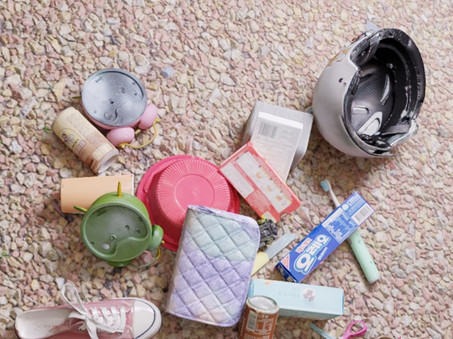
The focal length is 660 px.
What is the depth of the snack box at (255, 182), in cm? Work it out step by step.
Opposite edges: (235, 151), (288, 213)
True span ≈ 15.0 cm
Span in pixels = sqrt((288 - 235)^2 + (213 - 151)^2) = 82 px
Distance from the camera = focal length * true span / span in pixels = 660 * 15.0 / 82 = 120.7 cm
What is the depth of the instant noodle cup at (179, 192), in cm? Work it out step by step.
Opposite edges: (150, 217), (221, 173)
True span ≈ 15.2 cm
Span in pixels = sqrt((221 - 150)^2 + (217 - 173)^2) = 84 px
Distance from the camera = focal length * true span / span in pixels = 660 * 15.2 / 84 = 119.4 cm
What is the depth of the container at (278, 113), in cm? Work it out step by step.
Opposite edges: (244, 127), (309, 142)
True span ≈ 12.8 cm
Span in pixels = sqrt((309 - 244)^2 + (142 - 127)^2) = 67 px
Distance from the camera = focal length * true span / span in pixels = 660 * 12.8 / 67 = 126.1 cm
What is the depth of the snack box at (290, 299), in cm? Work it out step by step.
Opposite edges: (247, 295), (343, 306)
True span ≈ 17.4 cm
Span in pixels = sqrt((343 - 247)^2 + (306 - 295)^2) = 97 px
Distance from the camera = focal length * true span / span in pixels = 660 * 17.4 / 97 = 118.4 cm
